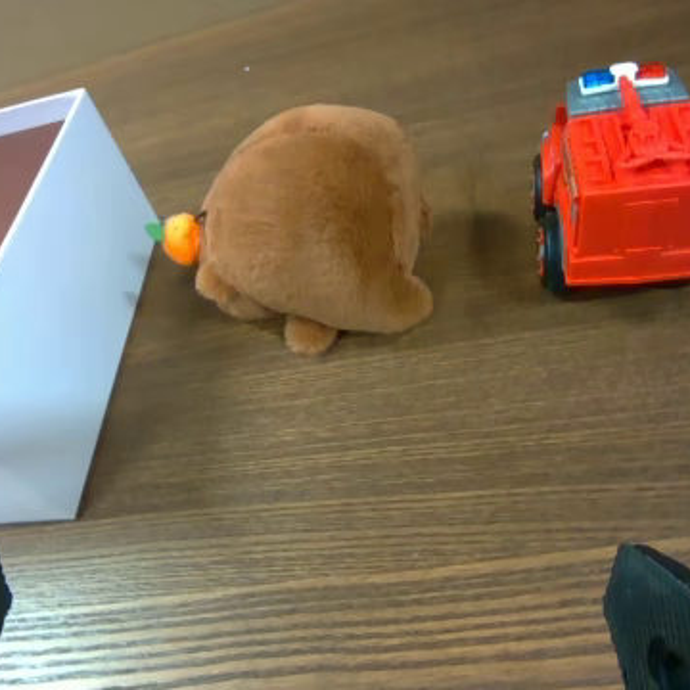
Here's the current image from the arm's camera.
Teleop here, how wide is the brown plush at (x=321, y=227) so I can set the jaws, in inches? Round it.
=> Approximately 4 in
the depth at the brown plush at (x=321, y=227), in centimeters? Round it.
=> Approximately 24 cm
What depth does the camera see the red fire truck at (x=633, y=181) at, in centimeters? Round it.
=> Approximately 21 cm
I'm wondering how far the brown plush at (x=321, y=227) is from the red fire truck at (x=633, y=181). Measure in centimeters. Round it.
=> Approximately 11 cm
